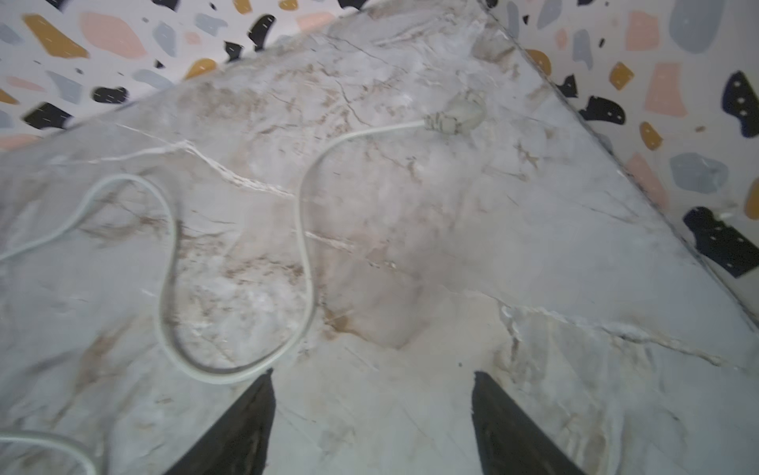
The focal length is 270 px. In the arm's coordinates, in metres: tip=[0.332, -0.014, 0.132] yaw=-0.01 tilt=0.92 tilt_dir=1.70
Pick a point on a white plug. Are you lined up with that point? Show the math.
White plug: at (455, 113)
Spot straight below the gripper: (402, 380)
Error right in the picture ≈ 0.060 m
Error up in the picture ≈ 0.210 m
Picture right, in the arm's axes = (cos(yaw), sin(yaw)) = (cos(-0.01), sin(-0.01)) = (1.000, -0.010)
Picture up, in the arm's axes = (-sin(yaw), cos(yaw)) = (0.010, 1.000)
Move = error right × picture right + error up × picture up = 0.060 × (1.000, -0.010) + 0.210 × (0.010, 1.000) = (0.062, 0.209) m
Goal = tip + move = (0.332, -0.014) + (0.062, 0.209) = (0.394, 0.195) m
Length of the move = √(0.062² + 0.209²) = 0.218 m
Lined up (within 0.02 m)? 0.218 ≥ 0.02, so no
